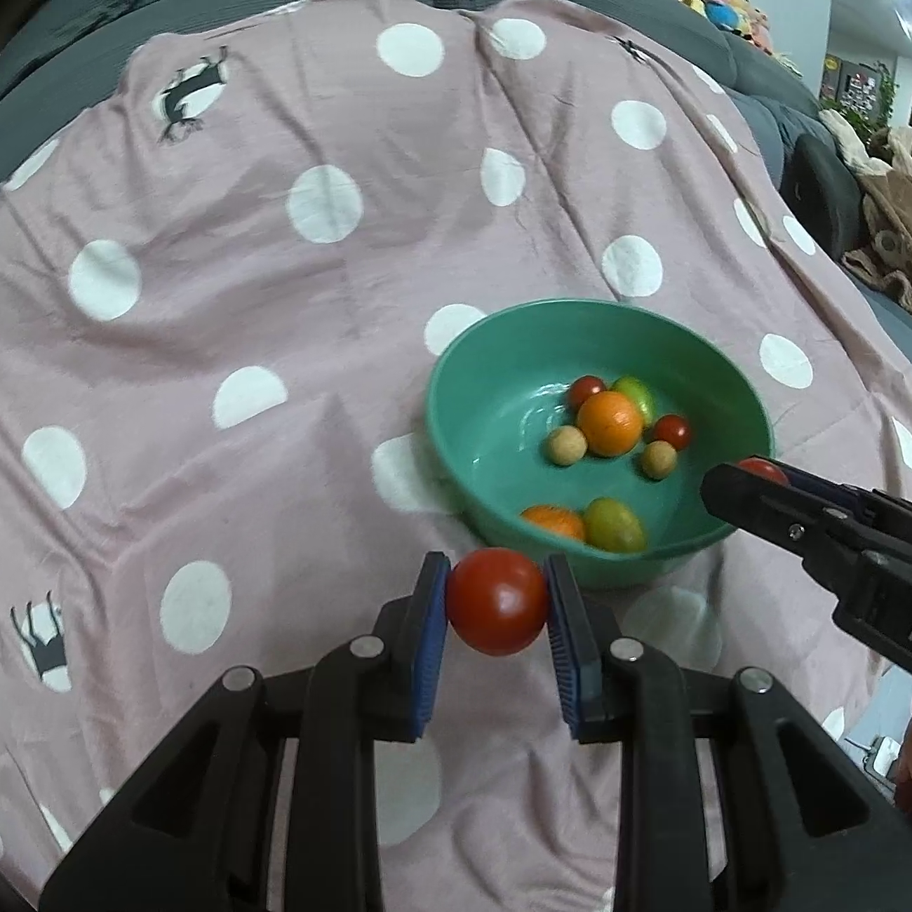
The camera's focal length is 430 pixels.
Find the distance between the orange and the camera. 27.6 cm.
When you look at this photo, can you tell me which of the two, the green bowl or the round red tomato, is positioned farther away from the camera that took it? The green bowl.
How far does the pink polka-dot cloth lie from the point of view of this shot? 29.7 cm.
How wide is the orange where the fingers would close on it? 4.2 cm.
